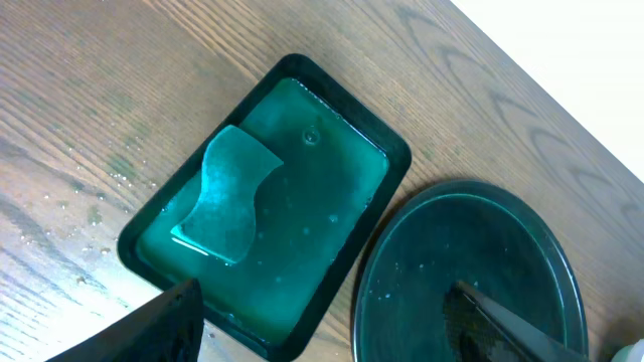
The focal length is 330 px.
Advance the TCP 60 cm along its approach direction: would it remain short of the green tray at (347, 154)?
(1) No
(2) Yes
1
Determine the left-right offset of the green tray at (347, 154) from the fingertips.
(1) left by 2.8 cm
(2) right by 2.8 cm
2
